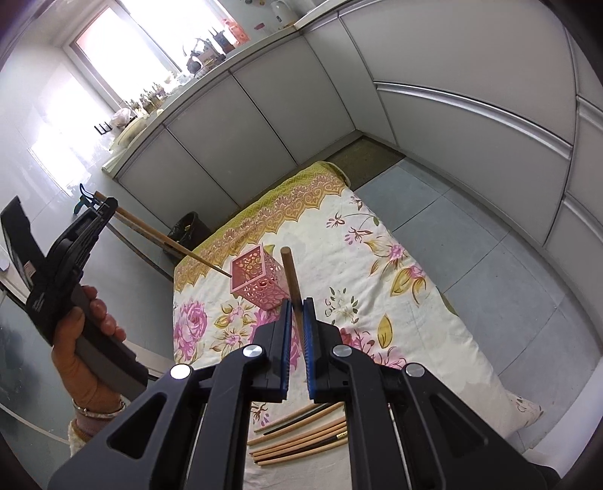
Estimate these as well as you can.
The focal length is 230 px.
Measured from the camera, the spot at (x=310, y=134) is 1.13 m away.
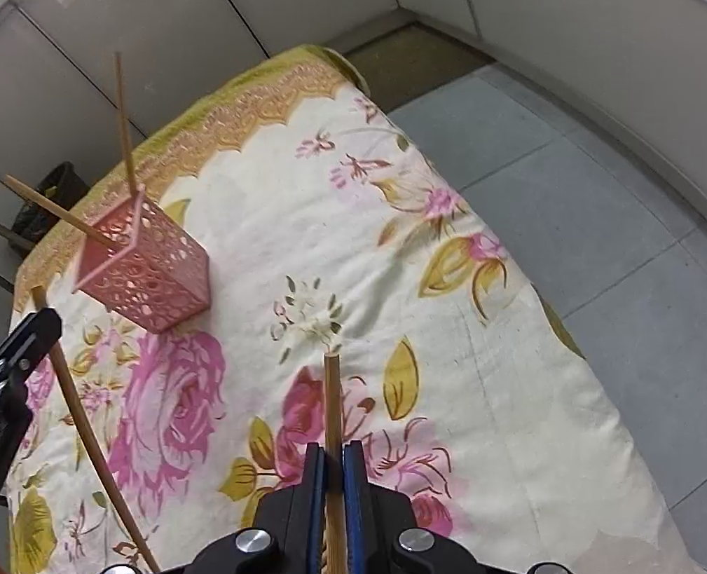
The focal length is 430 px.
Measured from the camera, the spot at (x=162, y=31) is 0.87 m away.
